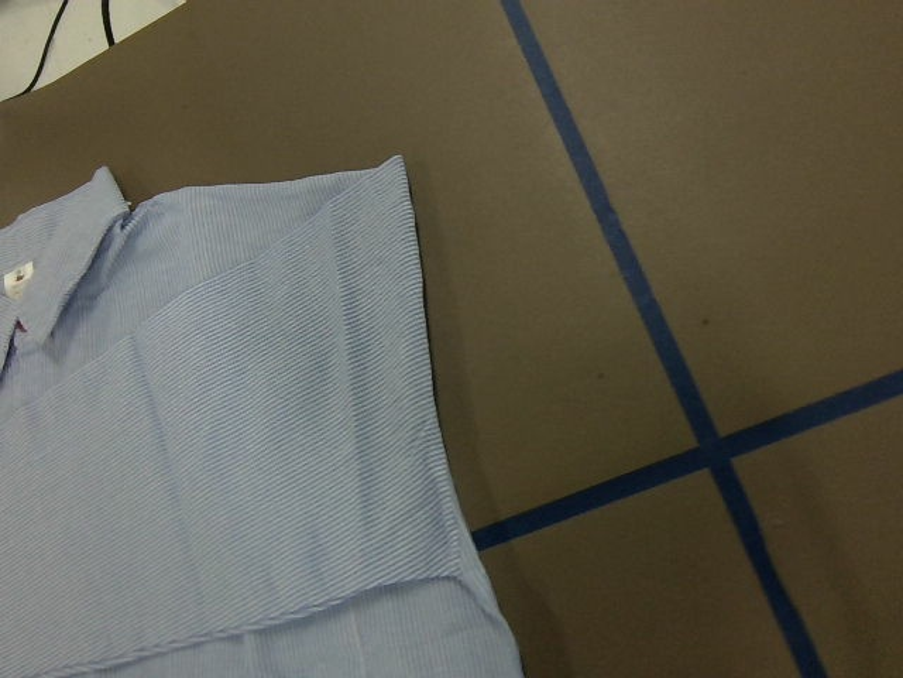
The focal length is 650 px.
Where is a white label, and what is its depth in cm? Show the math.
Position in the image: (17, 278)
Opposite edges: (7, 296), (23, 265)
Apparent size = √((23 − 7)² + (296 − 265)²) = 35 px
Actual size ≈ 2.4 cm
Distance from the camera = focal length × actual size ÷ apparent size = 650 × 2.4 ÷ 35 = 44.6 cm
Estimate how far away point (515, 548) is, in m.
0.31
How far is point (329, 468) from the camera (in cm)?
34.2
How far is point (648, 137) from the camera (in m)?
0.34
